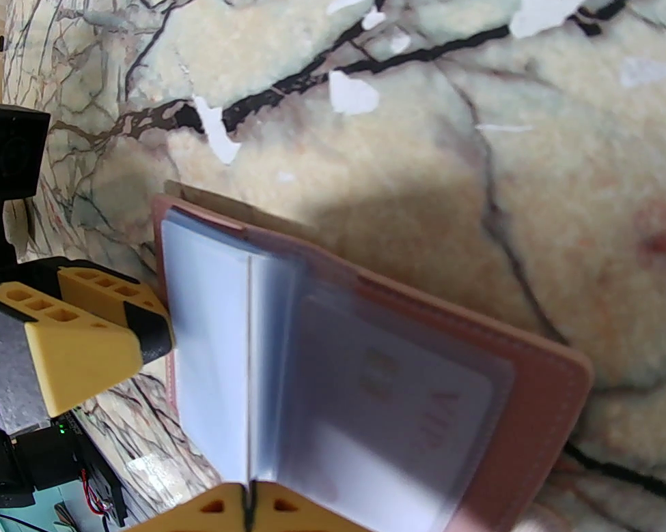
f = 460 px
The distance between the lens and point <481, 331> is 8.7 centimetres.
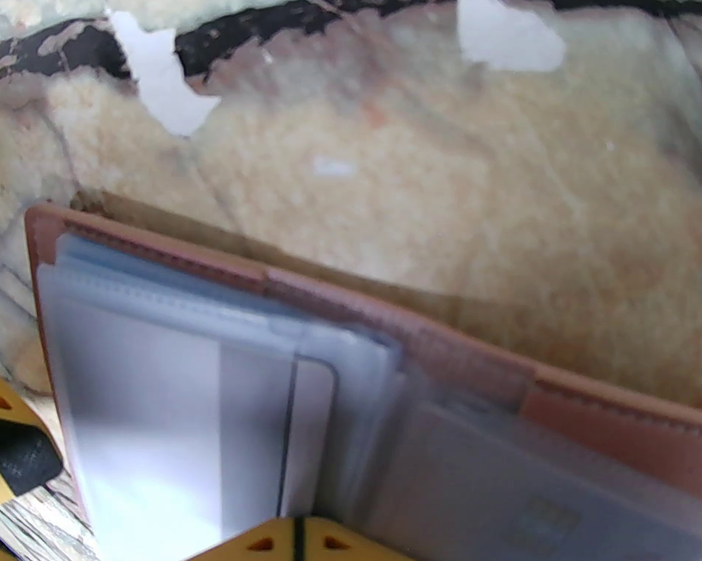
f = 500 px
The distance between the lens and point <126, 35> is 7.5 centimetres.
